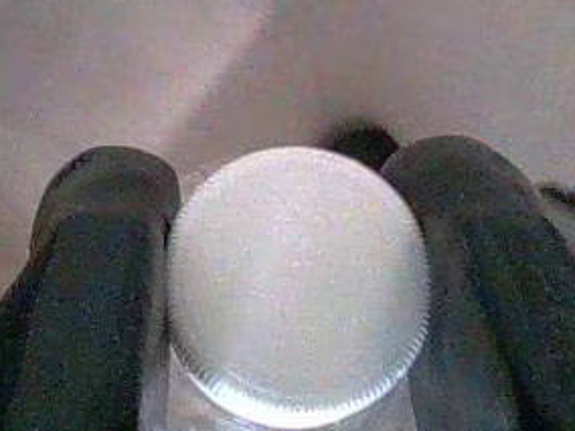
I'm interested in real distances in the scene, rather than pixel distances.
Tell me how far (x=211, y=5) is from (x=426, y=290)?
1.868 ft

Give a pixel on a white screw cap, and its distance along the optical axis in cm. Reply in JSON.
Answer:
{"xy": [296, 278], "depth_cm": 8.1}

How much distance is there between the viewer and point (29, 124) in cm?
65.7

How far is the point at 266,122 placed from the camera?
63.3 cm

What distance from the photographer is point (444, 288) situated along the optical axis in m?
0.081

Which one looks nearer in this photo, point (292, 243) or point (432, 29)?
point (292, 243)

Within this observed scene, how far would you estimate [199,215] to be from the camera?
0.086 m

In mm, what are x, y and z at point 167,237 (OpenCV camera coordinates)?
(-12, 2, 82)

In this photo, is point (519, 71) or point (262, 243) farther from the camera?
point (519, 71)

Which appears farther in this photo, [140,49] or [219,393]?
[140,49]

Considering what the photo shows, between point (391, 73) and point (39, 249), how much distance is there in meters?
0.565

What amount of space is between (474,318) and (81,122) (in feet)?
1.996

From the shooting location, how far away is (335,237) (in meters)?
0.083

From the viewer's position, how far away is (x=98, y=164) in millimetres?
88

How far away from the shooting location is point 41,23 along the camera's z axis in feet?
2.113

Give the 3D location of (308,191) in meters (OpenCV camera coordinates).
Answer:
(0.002, -0.003, 0.086)

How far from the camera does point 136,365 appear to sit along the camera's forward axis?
0.063 metres
